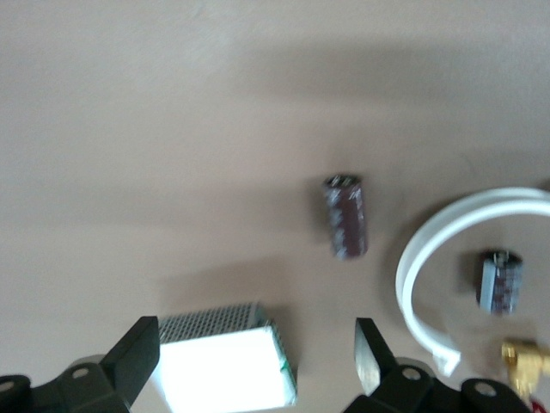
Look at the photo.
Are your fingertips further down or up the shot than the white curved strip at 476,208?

down

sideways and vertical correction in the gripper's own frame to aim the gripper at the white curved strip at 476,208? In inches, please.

6.3 in to the right and 2.2 in up

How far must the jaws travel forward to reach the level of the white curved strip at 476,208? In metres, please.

0.093 m

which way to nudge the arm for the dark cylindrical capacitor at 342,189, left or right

right

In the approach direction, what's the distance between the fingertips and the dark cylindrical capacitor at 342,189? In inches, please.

3.5 in

